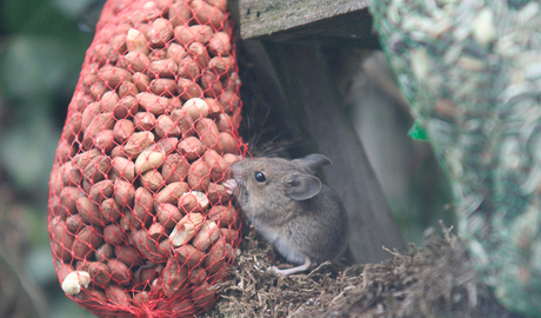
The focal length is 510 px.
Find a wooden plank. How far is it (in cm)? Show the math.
Pixel: (326, 136)
Opposite edges: (269, 44), (389, 256)
Apparent size = √((389 - 269)² + (256 - 44)²) = 244 px
Real size ≈ 14.3 cm
Distance from the camera = focal length × real size / apparent size = 510 × 14.3 / 244 = 29.9 cm
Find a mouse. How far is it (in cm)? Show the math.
Pixel: (292, 209)
Opposite edges: (245, 158), (338, 257)
Apparent size = √((338 - 245)² + (257 - 158)²) = 136 px
Real size ≈ 7.4 cm
Distance from the camera = focal length × real size / apparent size = 510 × 7.4 / 136 = 27.8 cm
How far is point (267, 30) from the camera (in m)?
0.27
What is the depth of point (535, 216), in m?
0.16
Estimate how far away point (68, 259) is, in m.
0.24
